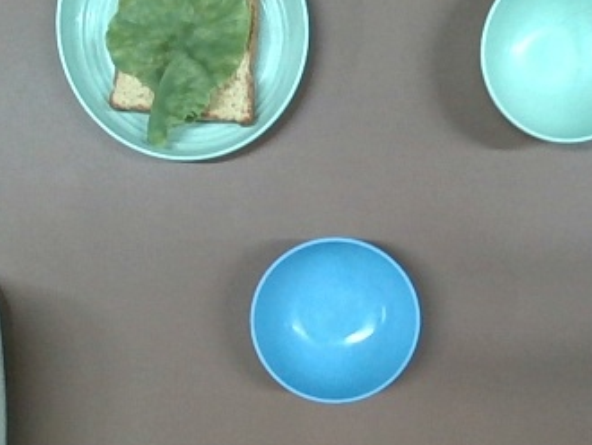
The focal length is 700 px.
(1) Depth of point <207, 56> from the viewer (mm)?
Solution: It's 561 millimetres away.
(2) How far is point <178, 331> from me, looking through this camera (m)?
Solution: Its depth is about 0.614 metres.
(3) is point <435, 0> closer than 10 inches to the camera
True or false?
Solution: False
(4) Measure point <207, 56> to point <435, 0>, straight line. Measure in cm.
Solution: About 18.8 centimetres, straight-line.
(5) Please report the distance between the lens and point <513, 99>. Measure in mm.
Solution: Close to 557 millimetres.
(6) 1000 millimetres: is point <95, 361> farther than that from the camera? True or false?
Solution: False
